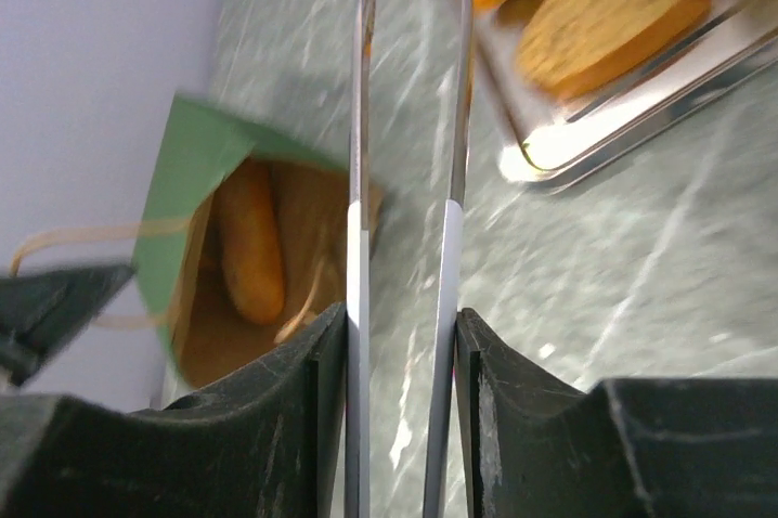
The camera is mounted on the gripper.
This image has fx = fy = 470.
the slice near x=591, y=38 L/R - Right
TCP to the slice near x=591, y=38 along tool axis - 19.7 centimeters
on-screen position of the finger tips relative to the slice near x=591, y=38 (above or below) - Below
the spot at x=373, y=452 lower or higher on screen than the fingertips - Lower
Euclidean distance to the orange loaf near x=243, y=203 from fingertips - 42.1 centimeters
